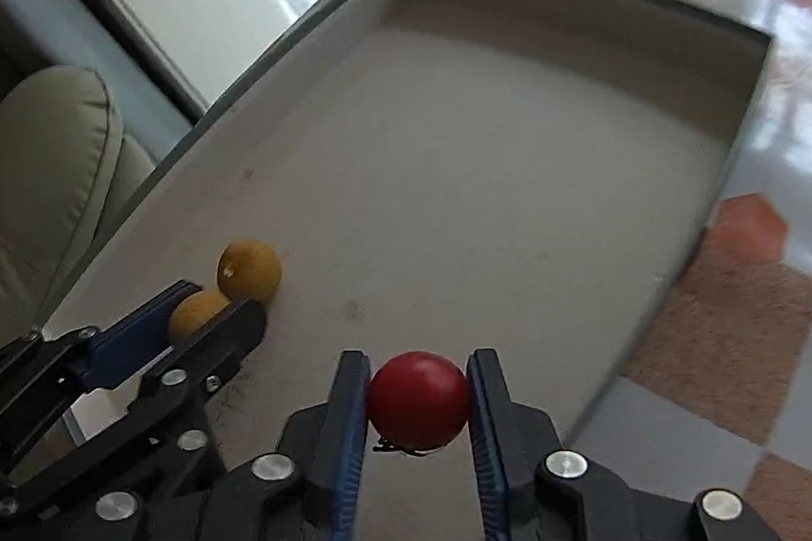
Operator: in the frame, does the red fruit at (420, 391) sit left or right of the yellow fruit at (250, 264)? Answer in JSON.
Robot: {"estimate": "right"}
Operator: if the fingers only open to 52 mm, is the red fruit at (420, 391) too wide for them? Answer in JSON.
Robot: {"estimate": false}
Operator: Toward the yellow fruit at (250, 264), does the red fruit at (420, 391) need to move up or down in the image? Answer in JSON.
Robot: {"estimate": "up"}
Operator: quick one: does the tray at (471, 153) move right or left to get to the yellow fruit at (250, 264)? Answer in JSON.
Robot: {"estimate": "left"}
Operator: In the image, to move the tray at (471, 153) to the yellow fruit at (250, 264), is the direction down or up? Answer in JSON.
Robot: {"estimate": "down"}
